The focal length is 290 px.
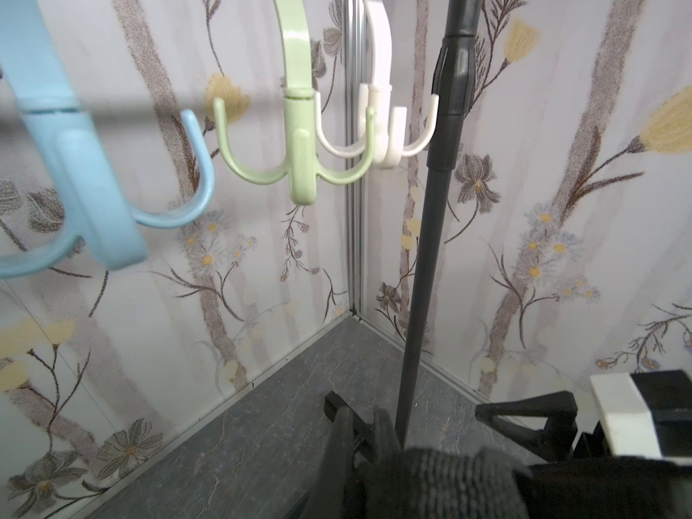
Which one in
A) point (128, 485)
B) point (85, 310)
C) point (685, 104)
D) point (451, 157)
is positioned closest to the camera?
point (451, 157)

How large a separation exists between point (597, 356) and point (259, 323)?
26.96 inches

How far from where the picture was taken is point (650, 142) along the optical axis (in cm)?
34.9

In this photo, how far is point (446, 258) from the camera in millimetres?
630

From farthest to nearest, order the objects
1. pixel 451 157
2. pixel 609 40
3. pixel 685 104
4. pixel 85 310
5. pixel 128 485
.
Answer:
pixel 128 485
pixel 85 310
pixel 609 40
pixel 685 104
pixel 451 157

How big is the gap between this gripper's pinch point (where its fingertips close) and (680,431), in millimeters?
171

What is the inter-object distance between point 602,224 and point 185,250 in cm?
68.5

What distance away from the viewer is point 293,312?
0.77 m

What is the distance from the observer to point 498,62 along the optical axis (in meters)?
0.43

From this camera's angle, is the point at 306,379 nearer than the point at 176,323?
No

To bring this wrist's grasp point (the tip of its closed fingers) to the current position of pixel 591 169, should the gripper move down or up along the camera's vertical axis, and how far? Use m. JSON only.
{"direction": "up", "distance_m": 0.173}

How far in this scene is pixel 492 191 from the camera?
0.51 metres

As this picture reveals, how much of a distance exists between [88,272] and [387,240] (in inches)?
22.03

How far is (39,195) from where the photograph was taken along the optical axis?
0.39 meters

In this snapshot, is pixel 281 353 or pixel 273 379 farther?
pixel 281 353

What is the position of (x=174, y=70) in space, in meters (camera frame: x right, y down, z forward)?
(-0.251, -0.260, 0.442)

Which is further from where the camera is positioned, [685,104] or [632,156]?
[632,156]

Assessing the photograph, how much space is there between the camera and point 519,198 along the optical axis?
1.583 feet

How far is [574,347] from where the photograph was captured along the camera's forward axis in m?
0.51

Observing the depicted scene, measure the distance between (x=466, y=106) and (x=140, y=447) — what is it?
2.479 ft

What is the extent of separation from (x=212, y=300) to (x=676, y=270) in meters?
0.76

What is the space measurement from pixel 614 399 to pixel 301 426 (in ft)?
1.88

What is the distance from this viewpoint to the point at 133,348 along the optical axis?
0.53m

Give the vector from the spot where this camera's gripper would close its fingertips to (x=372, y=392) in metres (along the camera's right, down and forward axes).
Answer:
(0.056, 0.236, 0.573)

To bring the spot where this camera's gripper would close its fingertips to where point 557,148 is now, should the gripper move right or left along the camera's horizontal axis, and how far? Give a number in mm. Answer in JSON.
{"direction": "right", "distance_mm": 316}

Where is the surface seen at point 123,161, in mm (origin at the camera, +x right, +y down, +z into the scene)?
(-320, -134, 441)

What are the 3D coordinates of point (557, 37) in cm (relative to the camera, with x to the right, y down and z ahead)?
(29.0, -28.5, 37.6)
